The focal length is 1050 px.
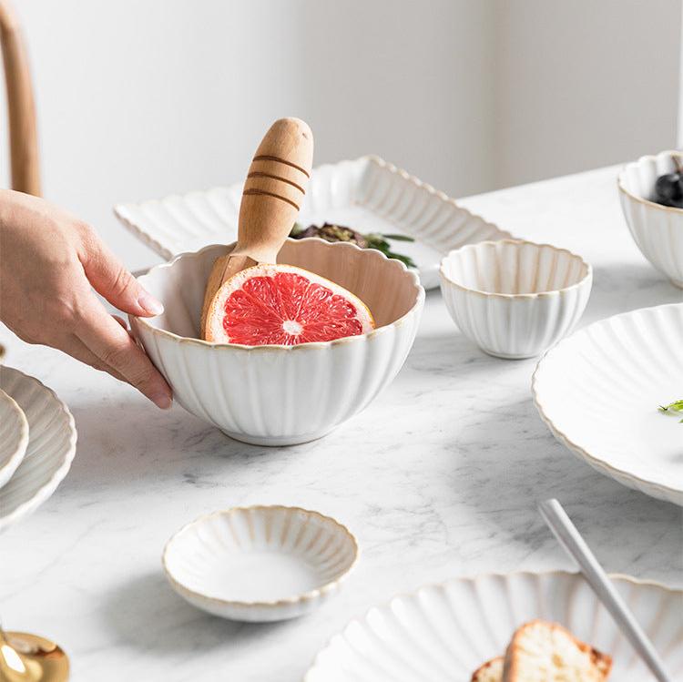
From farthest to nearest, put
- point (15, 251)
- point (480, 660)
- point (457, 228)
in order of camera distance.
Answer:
point (457, 228)
point (15, 251)
point (480, 660)

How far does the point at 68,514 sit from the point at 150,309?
0.54ft

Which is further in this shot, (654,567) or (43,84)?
(43,84)

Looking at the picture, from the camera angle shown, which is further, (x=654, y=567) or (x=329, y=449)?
(x=329, y=449)

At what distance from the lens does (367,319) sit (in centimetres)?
81

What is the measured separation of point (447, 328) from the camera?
1.04m

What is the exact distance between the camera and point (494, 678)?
1.71ft

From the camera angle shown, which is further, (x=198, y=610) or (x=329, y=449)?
(x=329, y=449)

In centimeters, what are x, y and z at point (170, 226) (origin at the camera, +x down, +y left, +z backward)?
(-14, 21, -130)

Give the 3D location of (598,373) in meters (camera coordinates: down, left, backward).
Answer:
(0.03, -0.21, -0.86)

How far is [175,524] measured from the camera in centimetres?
72

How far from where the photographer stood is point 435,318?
1064 mm

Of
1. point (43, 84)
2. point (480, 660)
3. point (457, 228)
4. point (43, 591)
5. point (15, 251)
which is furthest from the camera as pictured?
point (43, 84)

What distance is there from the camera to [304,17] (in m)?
2.57

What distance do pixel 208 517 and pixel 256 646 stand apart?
0.33ft

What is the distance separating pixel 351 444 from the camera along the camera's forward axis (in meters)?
0.82

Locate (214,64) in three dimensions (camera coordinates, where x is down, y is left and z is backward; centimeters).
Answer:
(-67, 31, -252)

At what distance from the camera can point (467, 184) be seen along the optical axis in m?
2.97

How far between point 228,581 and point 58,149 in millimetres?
2014

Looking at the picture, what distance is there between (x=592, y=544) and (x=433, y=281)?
46 centimetres

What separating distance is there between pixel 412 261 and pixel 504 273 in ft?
0.52

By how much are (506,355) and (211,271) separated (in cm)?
28

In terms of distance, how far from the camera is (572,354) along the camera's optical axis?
2.84 ft
